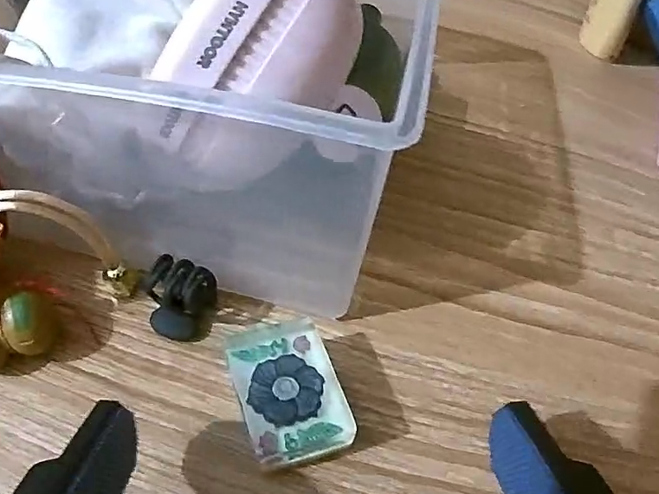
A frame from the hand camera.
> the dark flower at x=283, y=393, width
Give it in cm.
1.9
